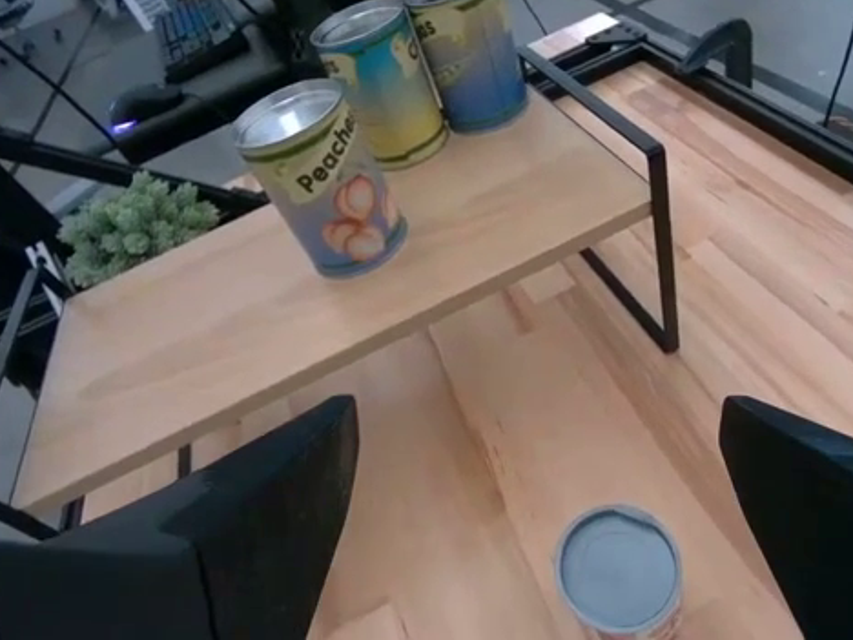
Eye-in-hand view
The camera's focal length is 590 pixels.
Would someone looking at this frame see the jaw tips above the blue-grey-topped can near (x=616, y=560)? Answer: Yes.
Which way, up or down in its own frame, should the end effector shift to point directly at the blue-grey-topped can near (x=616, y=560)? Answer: Move the gripper down.
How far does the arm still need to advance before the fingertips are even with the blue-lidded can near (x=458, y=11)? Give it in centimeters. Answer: 32.8cm.
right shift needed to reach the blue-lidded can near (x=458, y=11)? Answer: No.
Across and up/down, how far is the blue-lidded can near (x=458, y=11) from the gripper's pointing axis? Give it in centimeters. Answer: You'd move 3.3cm to the left and 10.5cm up.
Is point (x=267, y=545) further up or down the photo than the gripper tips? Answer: Point (x=267, y=545) is further down in the photo.
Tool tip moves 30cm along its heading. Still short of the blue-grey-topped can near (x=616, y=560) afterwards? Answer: No.
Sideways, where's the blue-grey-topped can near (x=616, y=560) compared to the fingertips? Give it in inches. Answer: About 2.1in to the right, I think.
